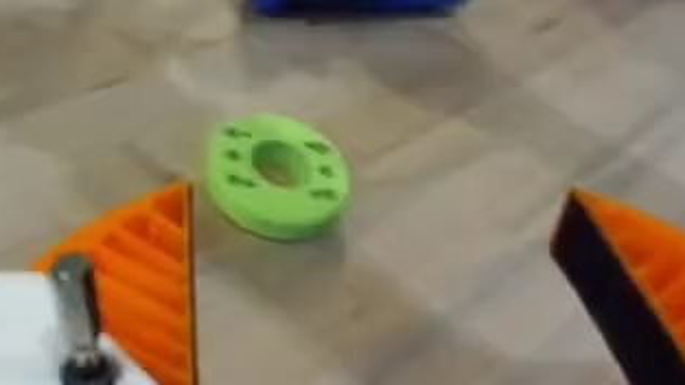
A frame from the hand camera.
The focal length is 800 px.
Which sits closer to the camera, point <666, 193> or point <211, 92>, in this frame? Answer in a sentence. That would be point <211, 92>.
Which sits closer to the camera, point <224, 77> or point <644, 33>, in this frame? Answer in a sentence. That would be point <224, 77>.
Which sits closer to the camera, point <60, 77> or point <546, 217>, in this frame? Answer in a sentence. That would be point <60, 77>.
